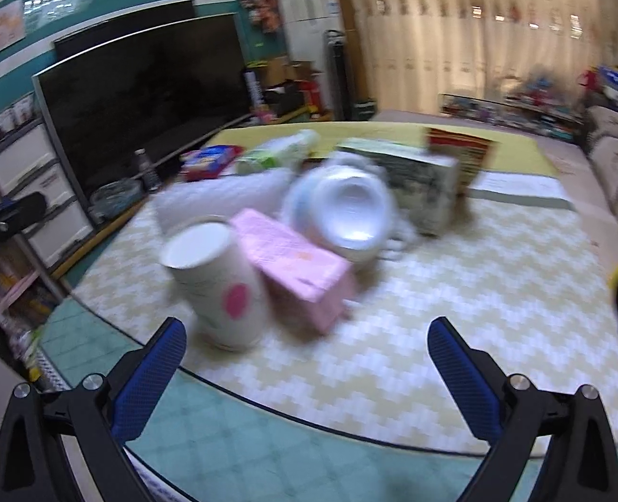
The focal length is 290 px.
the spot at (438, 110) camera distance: 2419 millimeters.
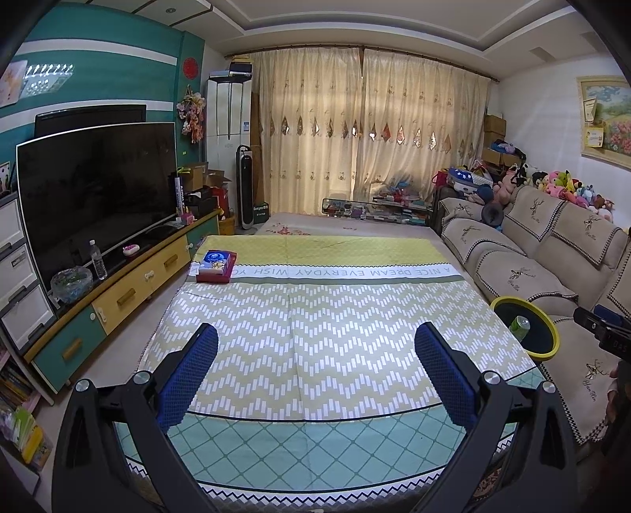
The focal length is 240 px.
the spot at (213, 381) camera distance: 258 millimeters.
